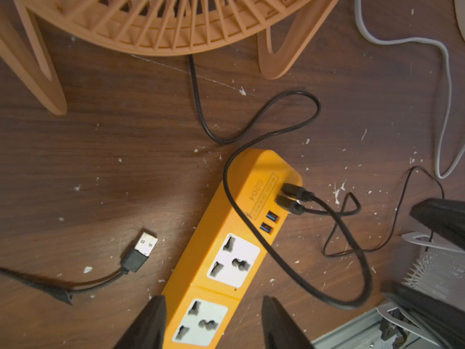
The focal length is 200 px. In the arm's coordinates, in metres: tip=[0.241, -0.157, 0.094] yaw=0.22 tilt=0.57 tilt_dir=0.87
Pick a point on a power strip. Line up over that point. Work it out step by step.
Power strip: pixel (222, 257)
Where the gripper would land: (171, 240)
Gap right in the image ≈ 0.029 m
Gap up in the image ≈ -0.007 m
Image right, in the arm's axes = (cos(yaw), sin(yaw)) = (cos(0.22), sin(0.22)) = (0.976, 0.218)
Image up, in the arm's axes = (-sin(yaw), cos(yaw)) = (-0.218, 0.976)
Move = gap right × image right + gap up × image up = 0.029 × (0.976, 0.218) + (-0.007) × (-0.218, 0.976) = (0.030, -0.001) m
New position = tip + move = (0.241, -0.157) + (0.030, -0.001) = (0.271, -0.158) m
Distance to move = √(0.030² + (-0.001)²) = 0.030 m
Already lined up (within 0.02 m)? 0.030 ≥ 0.02, so no
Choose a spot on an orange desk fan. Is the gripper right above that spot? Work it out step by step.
Orange desk fan: pixel (139, 27)
Where the gripper would land: (171, 240)
Gap right in the image ≈ -0.024 m
Gap up in the image ≈ 0.115 m
Image right, in the arm's axes = (cos(yaw), sin(yaw)) = (cos(0.22), sin(0.22)) = (0.976, 0.218)
Image up, in the arm's axes = (-sin(yaw), cos(yaw)) = (-0.218, 0.976)
Move = gap right × image right + gap up × image up = -0.024 × (0.976, 0.218) + 0.115 × (-0.218, 0.976) = (-0.048, 0.107) m
New position = tip + move = (0.241, -0.157) + (-0.048, 0.107) = (0.193, -0.050) m
Distance to move = √((-0.048)² + 0.107²) = 0.117 m
Lined up (within 0.02 m)? 0.117 ≥ 0.02, so no
